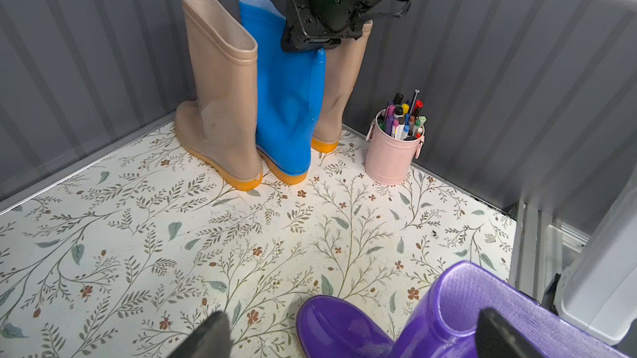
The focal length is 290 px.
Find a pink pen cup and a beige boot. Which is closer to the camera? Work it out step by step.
Pink pen cup: pixel (390, 156), depth ≈ 55.3 cm
Beige boot: pixel (343, 57), depth ≈ 48.5 cm
Compare the depths: 48.5 < 55.3
Closer: beige boot
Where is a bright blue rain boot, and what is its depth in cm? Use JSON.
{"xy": [291, 74], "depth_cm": 43.3}
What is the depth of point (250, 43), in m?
0.358
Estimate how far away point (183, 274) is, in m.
0.416
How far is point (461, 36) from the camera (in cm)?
52.8
